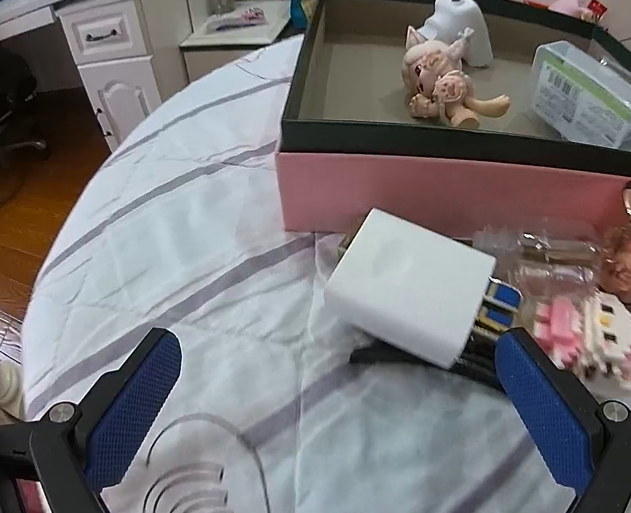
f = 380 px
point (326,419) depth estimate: 4.8 in
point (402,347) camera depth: 4.8 in
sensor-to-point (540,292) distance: 5.4 in
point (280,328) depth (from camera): 5.7 in
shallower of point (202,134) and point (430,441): Point (430,441)
